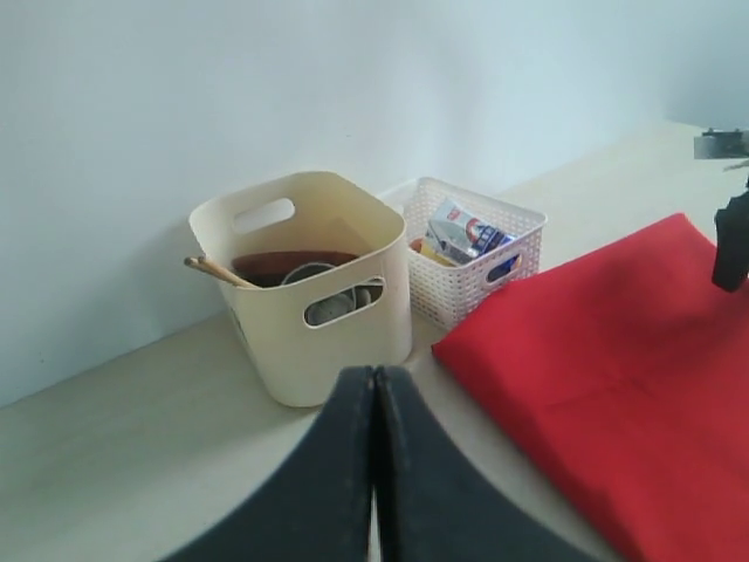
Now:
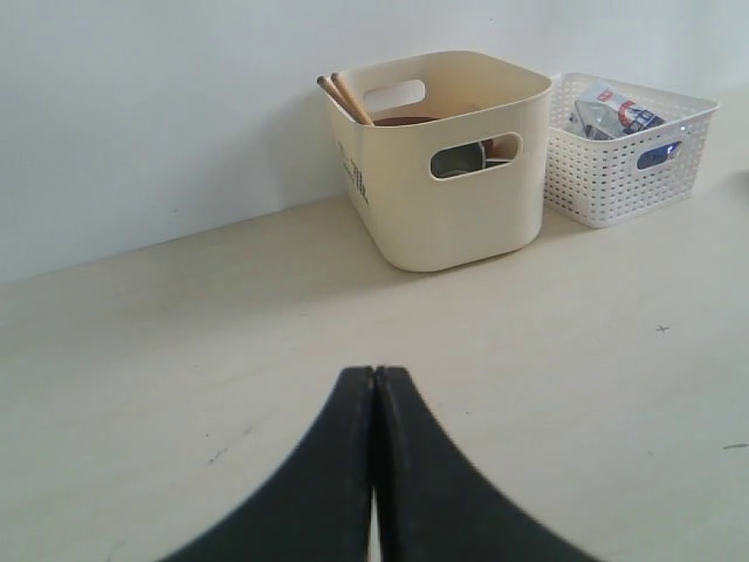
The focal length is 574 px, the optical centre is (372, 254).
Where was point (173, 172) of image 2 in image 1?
[38, 323]
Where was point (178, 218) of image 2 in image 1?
[47, 366]
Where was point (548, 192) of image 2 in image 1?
[415, 304]
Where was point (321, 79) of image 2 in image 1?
[188, 259]
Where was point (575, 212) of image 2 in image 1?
[441, 322]
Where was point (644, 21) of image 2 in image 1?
[480, 124]
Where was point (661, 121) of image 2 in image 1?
[502, 234]
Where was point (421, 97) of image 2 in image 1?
[291, 214]
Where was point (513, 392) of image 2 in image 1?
hidden
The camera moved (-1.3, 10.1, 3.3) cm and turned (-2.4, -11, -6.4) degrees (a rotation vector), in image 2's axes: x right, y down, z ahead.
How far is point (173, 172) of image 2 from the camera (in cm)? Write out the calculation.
Same point in image 1: (38, 323)
Lens distortion: small
Corrected for the turn = (38, 323) rotated by (2.4, 11, 6.4) degrees = (169, 265)
Shift in y = 265 - 172 = 93 px
Pixels from centre = 265 - 254 = 11 px
Depth = (focal length * move down - pixels from centre * move ahead) / shift = (574 * 10.1 - 11 * 3.3) / 93 = (5797.4 - 36.3) / 93 = 5761.1 / 93 = 61.9 cm
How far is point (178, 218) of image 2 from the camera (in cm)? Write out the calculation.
Same point in image 1: (47, 366)
Lens distortion: small
Corrected for the turn = (47, 366) rotated by (2.4, 11, 6.4) degrees = (173, 305)
Shift in y = 305 - 218 = 87 px
Pixels from centre = 305 - 254 = 51 px
Depth = (focal length * move down - pixels from centre * move ahead) / shift = (574 * 10.1 - 51 * 3.3) / 87 = (5797.4 - 168.3) / 87 = 5629.1 / 87 = 64.7 cm
